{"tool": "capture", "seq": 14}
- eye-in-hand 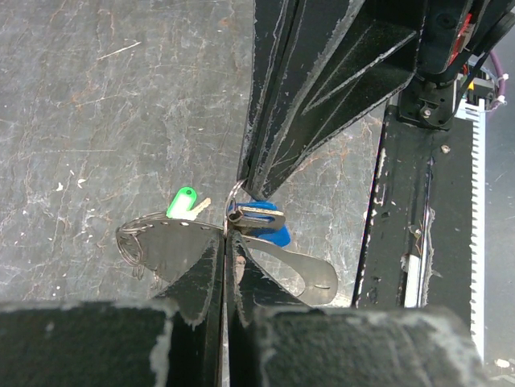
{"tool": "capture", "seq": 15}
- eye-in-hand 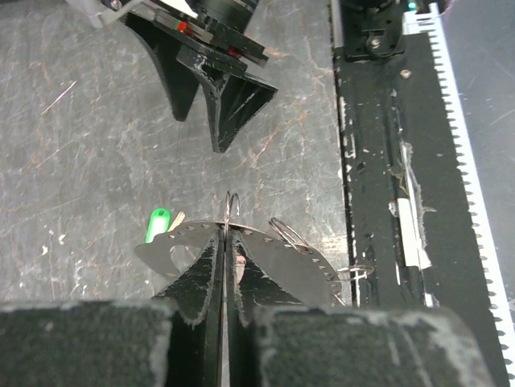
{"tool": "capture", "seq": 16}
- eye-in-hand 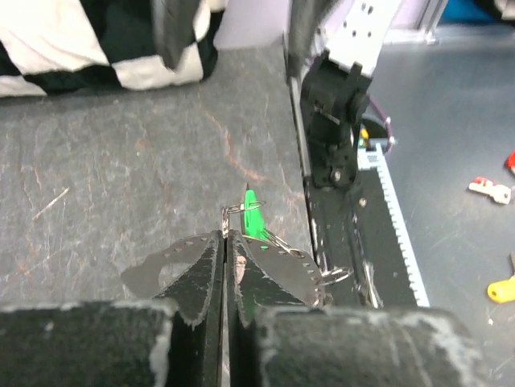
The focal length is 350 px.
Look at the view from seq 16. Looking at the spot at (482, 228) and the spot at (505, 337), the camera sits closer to the spot at (505, 337).
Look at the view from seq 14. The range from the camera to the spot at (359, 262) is 0.388 m.
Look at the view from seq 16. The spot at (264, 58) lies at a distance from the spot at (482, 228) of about 0.481 m.
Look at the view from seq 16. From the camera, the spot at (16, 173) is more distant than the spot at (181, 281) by 0.448 m.
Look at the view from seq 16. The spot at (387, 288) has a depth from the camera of 0.449 m.
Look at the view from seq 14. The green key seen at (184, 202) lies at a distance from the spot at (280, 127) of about 0.293 m.
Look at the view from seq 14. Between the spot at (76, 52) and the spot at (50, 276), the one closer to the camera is the spot at (50, 276).
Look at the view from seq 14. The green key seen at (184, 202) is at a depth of 0.392 m.
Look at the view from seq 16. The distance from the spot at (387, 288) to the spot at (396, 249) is 0.058 m.
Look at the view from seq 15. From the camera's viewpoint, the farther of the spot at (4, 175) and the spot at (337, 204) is the spot at (4, 175).
